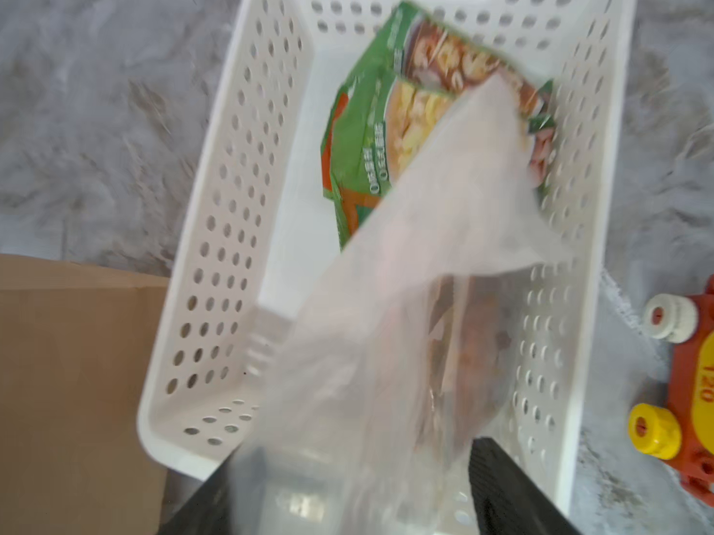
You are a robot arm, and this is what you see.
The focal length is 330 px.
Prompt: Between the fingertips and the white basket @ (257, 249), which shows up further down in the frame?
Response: In the frame, the fingertips appear further down.

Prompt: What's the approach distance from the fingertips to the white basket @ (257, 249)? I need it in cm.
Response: The white basket @ (257, 249): 15.9 cm.

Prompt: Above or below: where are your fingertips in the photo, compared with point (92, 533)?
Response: The fingertips appear above point (92, 533) in the photo.

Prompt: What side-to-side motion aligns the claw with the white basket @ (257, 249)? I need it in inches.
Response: Best guess: 3.3 in left.

